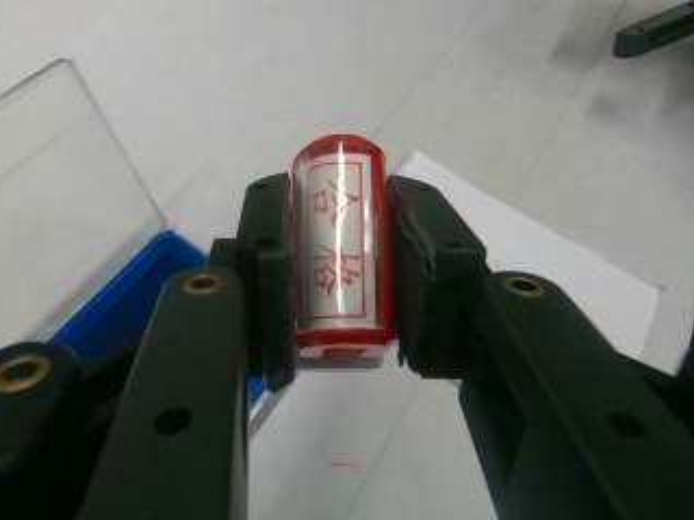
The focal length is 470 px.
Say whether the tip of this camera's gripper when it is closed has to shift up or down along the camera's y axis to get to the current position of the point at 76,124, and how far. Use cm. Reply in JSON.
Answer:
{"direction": "up", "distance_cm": 5.2}

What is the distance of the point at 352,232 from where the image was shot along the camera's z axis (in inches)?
3.97

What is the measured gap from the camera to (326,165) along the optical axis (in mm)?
104

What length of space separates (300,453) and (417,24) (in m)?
0.308

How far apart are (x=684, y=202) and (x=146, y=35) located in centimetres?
35.8

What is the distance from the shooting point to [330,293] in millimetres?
98

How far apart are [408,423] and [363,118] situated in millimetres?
182

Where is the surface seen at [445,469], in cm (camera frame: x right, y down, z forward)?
(4.1, 8.8, 20.2)

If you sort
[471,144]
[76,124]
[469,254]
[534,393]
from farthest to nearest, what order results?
[471,144] > [76,124] > [469,254] > [534,393]

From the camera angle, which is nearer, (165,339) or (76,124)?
(165,339)

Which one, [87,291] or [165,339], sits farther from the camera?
[87,291]

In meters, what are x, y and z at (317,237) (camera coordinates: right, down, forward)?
(-0.006, -0.005, 0.101)

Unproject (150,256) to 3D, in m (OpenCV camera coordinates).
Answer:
(-0.088, -0.001, 0.205)

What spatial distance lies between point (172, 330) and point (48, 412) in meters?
0.019

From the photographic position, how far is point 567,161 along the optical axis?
12.13 inches

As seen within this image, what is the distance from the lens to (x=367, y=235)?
10.2 centimetres

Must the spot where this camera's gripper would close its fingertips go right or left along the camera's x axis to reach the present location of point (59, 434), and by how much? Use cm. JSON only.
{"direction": "left", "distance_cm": 3.0}

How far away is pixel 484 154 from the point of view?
298 mm

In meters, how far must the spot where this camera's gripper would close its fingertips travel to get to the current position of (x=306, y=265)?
0.010

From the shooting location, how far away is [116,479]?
4.4 centimetres

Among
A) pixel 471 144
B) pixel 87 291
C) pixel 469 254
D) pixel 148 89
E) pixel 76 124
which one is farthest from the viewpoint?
pixel 471 144

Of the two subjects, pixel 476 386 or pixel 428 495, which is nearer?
pixel 476 386

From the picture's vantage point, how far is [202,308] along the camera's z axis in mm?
71

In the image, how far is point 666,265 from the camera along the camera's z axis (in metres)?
0.280

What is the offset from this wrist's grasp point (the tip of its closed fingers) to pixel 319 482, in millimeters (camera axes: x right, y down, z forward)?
(-6, 95, 82)

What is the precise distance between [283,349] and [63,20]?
1.045ft

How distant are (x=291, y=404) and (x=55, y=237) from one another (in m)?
0.141
